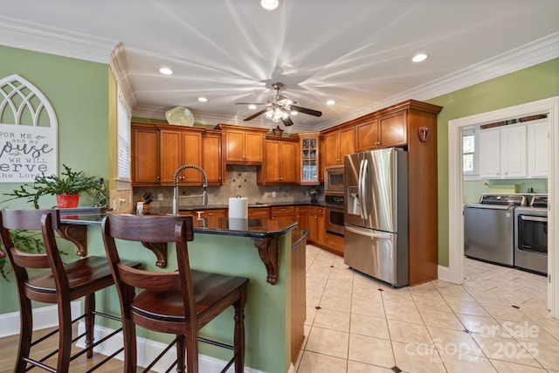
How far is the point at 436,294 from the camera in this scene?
9.27 ft

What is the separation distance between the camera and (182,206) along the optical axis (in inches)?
173

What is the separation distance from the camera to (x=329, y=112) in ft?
15.3

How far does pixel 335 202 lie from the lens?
429cm

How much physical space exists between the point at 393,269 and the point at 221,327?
7.48 ft

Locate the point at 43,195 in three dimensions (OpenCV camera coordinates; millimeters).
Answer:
(-2034, 75, 2070)

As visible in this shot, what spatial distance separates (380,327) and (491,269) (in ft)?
9.07

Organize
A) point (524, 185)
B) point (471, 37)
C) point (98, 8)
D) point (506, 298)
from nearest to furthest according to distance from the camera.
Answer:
1. point (98, 8)
2. point (471, 37)
3. point (506, 298)
4. point (524, 185)

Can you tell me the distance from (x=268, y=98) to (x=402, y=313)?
331 centimetres

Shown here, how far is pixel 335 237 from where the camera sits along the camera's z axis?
431 cm

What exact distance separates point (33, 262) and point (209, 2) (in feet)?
6.68

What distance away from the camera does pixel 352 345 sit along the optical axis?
6.38ft

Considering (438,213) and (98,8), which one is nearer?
(98,8)

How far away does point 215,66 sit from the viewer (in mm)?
2820

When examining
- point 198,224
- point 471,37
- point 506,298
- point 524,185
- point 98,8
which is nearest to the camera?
point 198,224

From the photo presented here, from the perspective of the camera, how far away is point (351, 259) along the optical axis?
359 centimetres

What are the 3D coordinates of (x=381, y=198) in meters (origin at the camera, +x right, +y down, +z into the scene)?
(1.30, 0.16, 3.08)

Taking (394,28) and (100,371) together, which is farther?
(394,28)

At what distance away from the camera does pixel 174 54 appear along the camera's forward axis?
8.39 feet

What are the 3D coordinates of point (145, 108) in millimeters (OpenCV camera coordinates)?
(-2358, -1367, 4230)

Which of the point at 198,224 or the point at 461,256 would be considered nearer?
the point at 198,224

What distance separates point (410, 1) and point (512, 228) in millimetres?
3795

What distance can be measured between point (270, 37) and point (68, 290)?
94.7 inches
